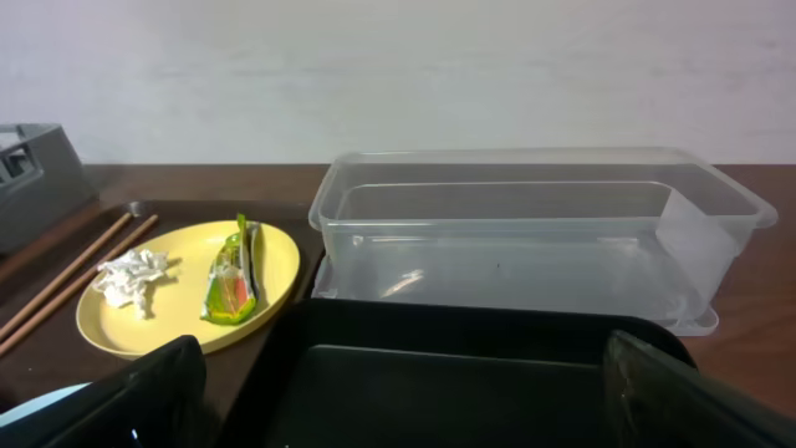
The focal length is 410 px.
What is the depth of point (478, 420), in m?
0.254
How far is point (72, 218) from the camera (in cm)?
51.2
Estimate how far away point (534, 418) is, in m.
0.254
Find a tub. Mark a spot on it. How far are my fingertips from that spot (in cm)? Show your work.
Where the fingertips would meet: at (393, 370), depth ≈ 9.5 cm
Tub: at (522, 230), depth ≈ 34.2 cm
Ahead = object depth − fingertip depth = 34.2 − 9.5 = 24.7 cm
Right of the fingertips ≈ 10.9 cm
Down from the fingertips ≈ -2.8 cm
Distance = √(ahead² + right² + down²) = √(24.7² + 10.9² + (-2.8)²) = 27.1 cm
